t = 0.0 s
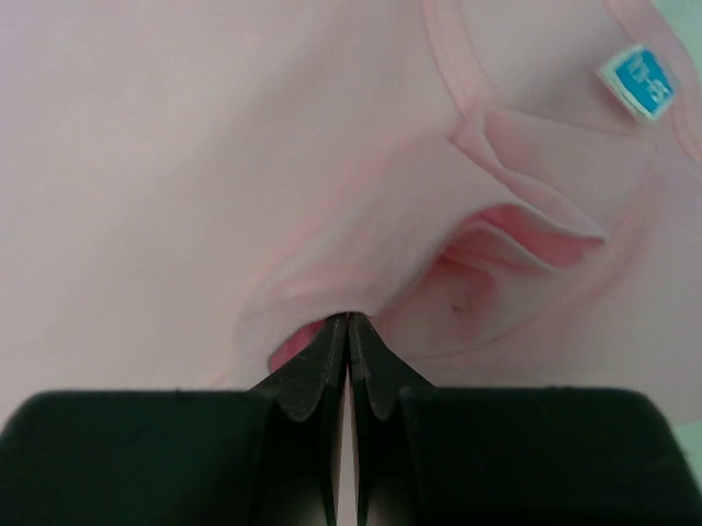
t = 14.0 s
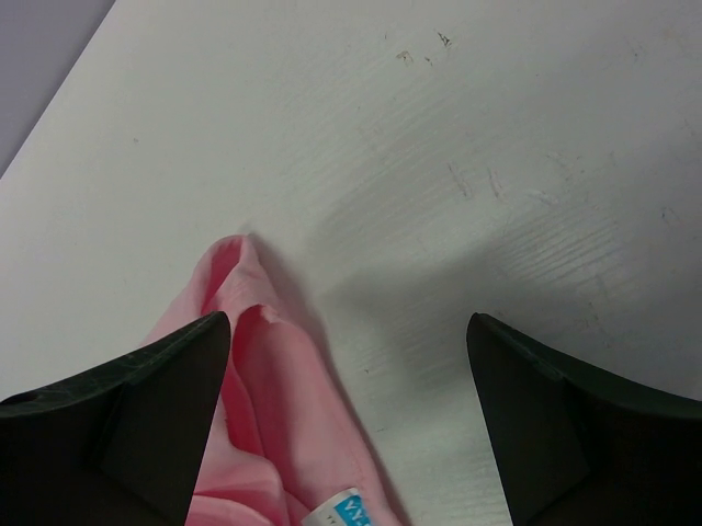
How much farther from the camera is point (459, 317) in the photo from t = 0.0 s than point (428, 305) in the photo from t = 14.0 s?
3.3 cm

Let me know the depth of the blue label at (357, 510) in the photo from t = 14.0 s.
16.8 cm

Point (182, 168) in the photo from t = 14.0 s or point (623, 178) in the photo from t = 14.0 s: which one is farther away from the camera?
Point (182, 168) in the photo from t = 14.0 s

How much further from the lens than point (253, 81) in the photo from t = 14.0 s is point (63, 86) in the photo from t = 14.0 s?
10.3 cm

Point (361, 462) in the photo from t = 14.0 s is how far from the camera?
16.9 cm

